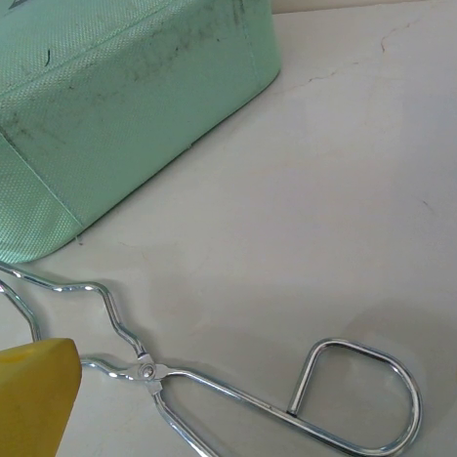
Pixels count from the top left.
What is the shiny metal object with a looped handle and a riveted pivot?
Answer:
It looks like a pair of metal tongs, the kind used for holding crucibles or beakers in a lab.
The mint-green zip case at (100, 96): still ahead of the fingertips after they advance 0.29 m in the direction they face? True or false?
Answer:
False.
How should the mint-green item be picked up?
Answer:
Its sides look like soft fabric, so grip it gently but firmly and avoid squashing whatever may be inside.
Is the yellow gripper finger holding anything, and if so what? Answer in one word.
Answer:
Nothing
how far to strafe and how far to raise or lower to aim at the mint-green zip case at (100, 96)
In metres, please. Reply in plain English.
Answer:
Shift 0.087 m to the left and 0.042 m up.
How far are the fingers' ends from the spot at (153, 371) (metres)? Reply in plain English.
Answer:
approx 0.090 m
